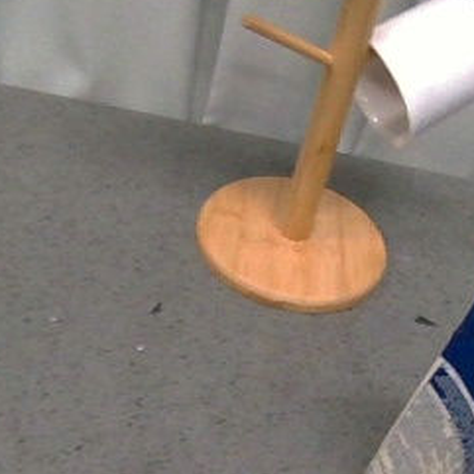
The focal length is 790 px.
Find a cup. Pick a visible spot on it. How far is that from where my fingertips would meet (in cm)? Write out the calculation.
Where the fingertips would meet: at (288, 471), depth ≈ 10.2 cm
Cup: at (435, 56), depth ≈ 43.4 cm
Forward = object depth - fingertip depth = 43.4 - 10.2 = 33.2 cm
Right of the fingertips ≈ 11.6 cm
Down from the fingertips ≈ -17.0 cm
Total distance = √(forward² + right² + down²) = √(33.2² + 11.6² + (-17.0)²) = 39.1 cm
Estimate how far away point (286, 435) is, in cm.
42.5
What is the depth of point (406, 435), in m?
0.36
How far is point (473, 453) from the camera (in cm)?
30.5
